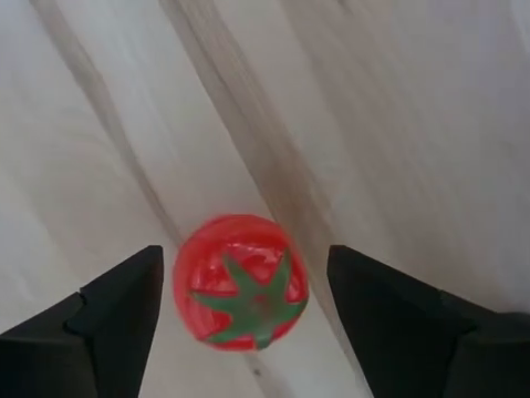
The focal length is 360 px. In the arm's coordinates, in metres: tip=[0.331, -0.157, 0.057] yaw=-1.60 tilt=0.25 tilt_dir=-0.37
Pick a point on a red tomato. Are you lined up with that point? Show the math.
Red tomato: at (240, 282)
Where the gripper would land: (241, 250)
Offset right in the picture ~ -0.001 m
Offset up in the picture ~ -0.011 m
Picture right, in the arm's axes = (cos(yaw), sin(yaw)) = (cos(-1.60), sin(-1.60)) = (-0.029, -1.000)
Picture up, in the arm's axes = (-sin(yaw), cos(yaw)) = (1.000, -0.029)
Move = offset right * picture right + offset up * picture up = -0.001 * (-0.029, -1.000) + (-0.011) * (1.000, -0.029) = (-0.011, 0.001) m
Target = tip + move = (0.331, -0.157) + (-0.011, 0.001) = (0.320, -0.156) m
Length of the move = sqrt((-0.011)**2 + 0.001**2) = 0.011 m
Lined up (within 0.02 m)? 0.011 < 0.02, so yes
